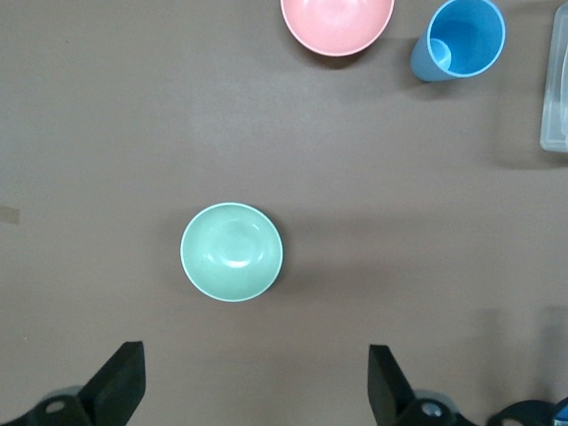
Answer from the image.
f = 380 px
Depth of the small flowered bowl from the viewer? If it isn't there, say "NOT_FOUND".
NOT_FOUND
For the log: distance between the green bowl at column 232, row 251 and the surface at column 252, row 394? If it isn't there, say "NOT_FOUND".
roughly 23.2 centimeters
